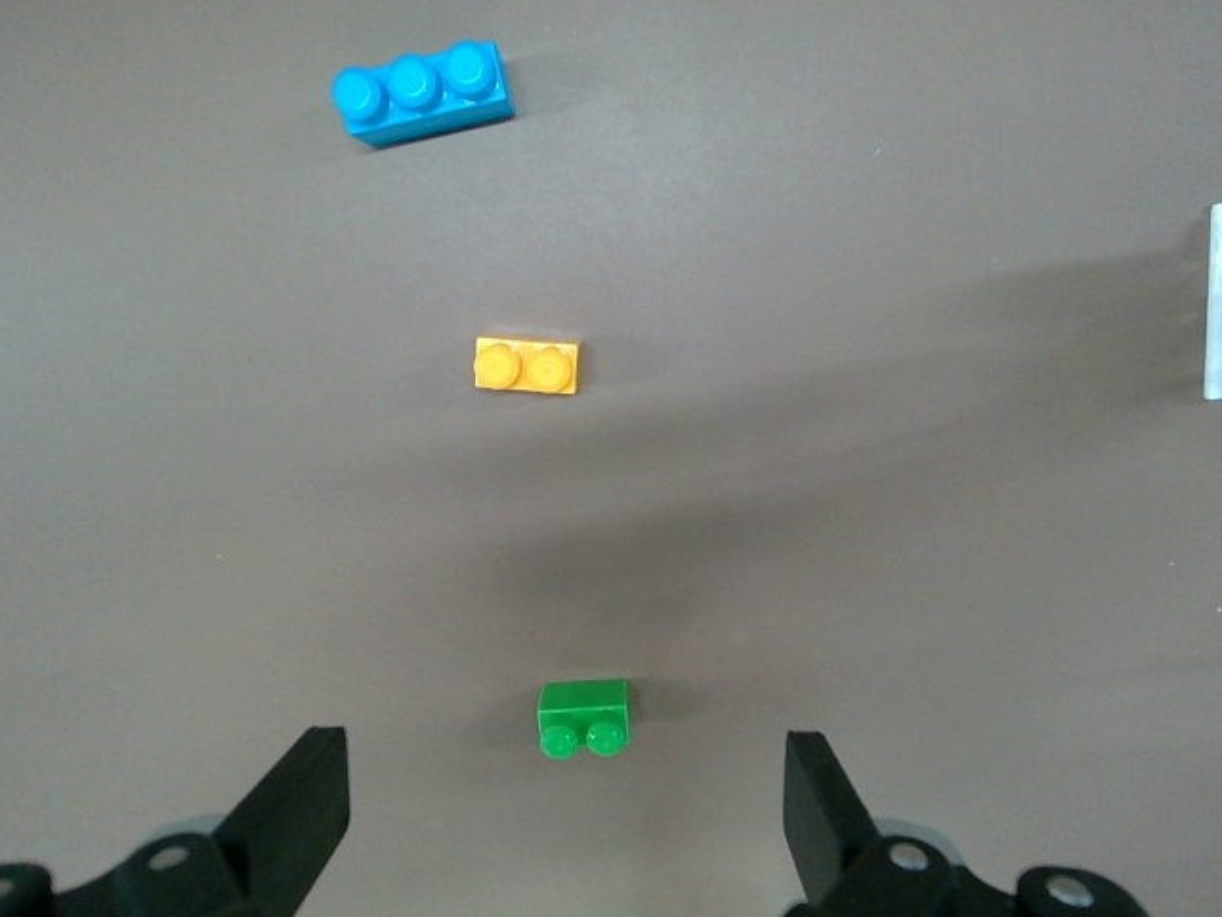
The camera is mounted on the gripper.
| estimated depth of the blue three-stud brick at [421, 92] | 15.9 inches |
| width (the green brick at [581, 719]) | 2.5 inches |
